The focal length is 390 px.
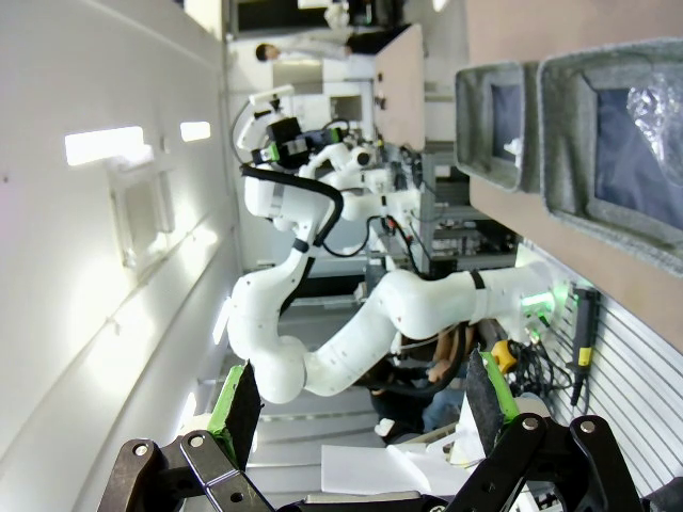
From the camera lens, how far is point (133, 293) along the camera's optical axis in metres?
2.433

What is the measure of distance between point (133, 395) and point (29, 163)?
1.603 meters

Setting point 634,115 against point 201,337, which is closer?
point 634,115

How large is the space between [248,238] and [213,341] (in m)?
1.962

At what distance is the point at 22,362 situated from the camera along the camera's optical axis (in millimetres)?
1275

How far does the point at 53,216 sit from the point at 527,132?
208.3 centimetres

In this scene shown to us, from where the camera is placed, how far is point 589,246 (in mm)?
500

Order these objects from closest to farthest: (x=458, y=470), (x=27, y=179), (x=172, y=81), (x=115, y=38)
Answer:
(x=458, y=470) < (x=27, y=179) < (x=115, y=38) < (x=172, y=81)

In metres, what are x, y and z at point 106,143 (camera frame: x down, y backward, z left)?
(-0.826, -2.178, 1.549)

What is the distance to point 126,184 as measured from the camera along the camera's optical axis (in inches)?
96.83

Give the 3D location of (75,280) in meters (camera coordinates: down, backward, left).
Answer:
(0.065, -1.781, 1.434)

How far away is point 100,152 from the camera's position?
211.3 centimetres

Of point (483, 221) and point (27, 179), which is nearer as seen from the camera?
point (27, 179)

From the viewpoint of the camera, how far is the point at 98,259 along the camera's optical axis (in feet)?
6.716

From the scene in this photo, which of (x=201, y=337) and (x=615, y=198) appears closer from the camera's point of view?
(x=615, y=198)

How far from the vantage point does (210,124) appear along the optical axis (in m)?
4.582

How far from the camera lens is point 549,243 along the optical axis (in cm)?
61.3

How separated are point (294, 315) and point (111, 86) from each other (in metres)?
3.692

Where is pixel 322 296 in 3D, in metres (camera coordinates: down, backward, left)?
(0.409, -5.694, 0.250)

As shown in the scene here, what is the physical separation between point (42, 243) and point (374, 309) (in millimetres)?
1694

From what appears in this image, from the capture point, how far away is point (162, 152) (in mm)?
3107

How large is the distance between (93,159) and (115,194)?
0.334 meters

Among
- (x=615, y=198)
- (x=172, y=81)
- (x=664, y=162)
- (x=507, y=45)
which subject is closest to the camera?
(x=664, y=162)
